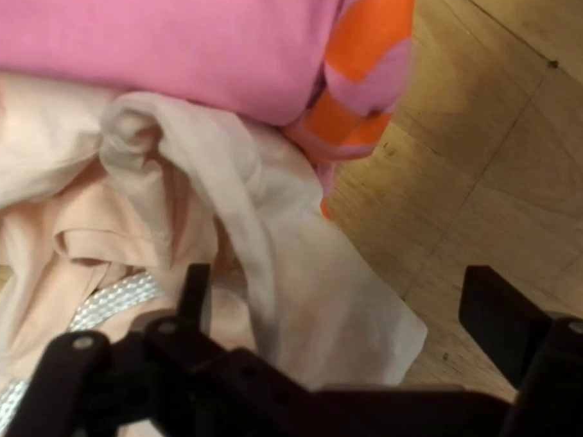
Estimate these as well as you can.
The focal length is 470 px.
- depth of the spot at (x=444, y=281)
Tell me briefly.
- Measured from the camera, the spot at (x=444, y=281) is 26.8 centimetres away.
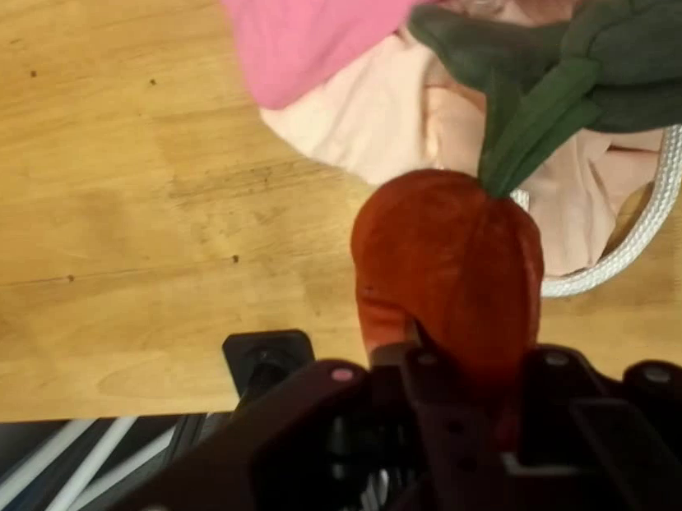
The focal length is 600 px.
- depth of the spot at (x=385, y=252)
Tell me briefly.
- Measured from the camera, the spot at (x=385, y=252) is 15.6 centimetres away.
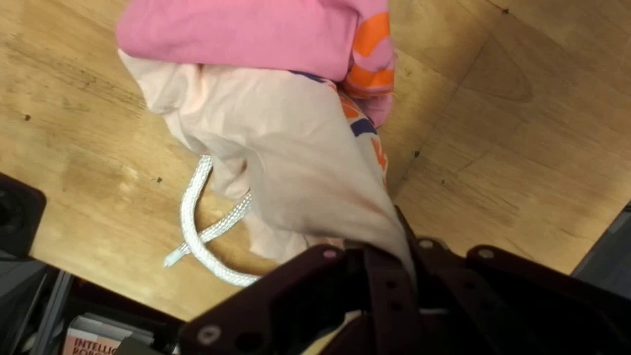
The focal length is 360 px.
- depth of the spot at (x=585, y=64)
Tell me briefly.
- Measured from the camera, the spot at (x=585, y=64) is 34.9 centimetres away.
